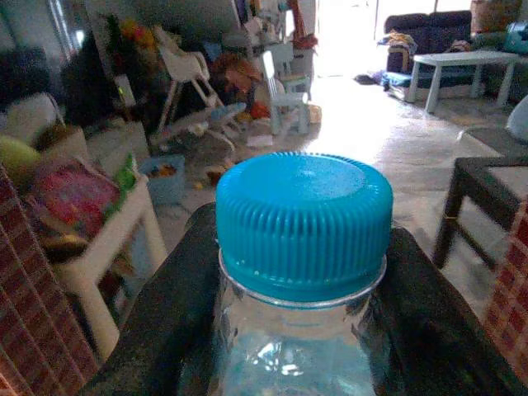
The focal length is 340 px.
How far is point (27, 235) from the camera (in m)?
0.575
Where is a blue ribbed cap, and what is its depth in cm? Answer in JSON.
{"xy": [303, 219], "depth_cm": 5.7}
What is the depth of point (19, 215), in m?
0.559
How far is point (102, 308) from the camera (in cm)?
80.4
